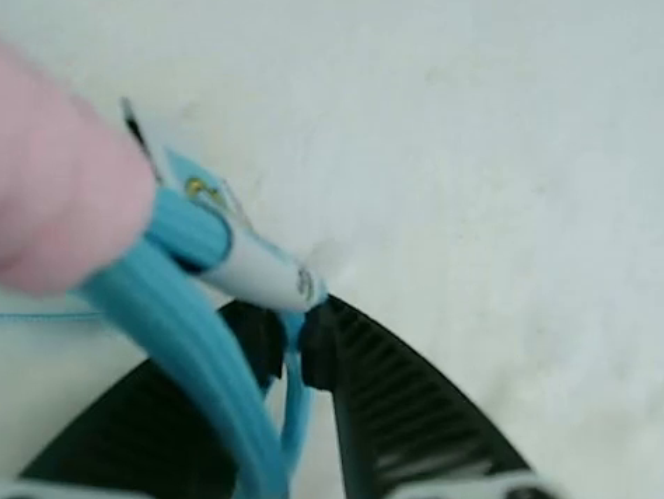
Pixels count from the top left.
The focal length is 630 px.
<question>the surface at (205,112) further than 10 cm from cam
Write 1 for yes and 0 for no.</question>
<answer>1</answer>
<question>the surface at (304,474) further than 25 cm from cam
Write 1 for yes and 0 for no.</question>
<answer>0</answer>
<question>the surface at (458,86) further than 10 cm from cam
Write 1 for yes and 0 for no.</question>
<answer>1</answer>
<question>the surface at (102,10) further than 11 cm from cam
Write 1 for yes and 0 for no.</question>
<answer>1</answer>
<question>the surface at (612,432) further than 30 cm from cam
Write 1 for yes and 0 for no.</question>
<answer>0</answer>
<question>the surface at (601,44) further than 50 cm from cam
Write 1 for yes and 0 for no.</question>
<answer>0</answer>
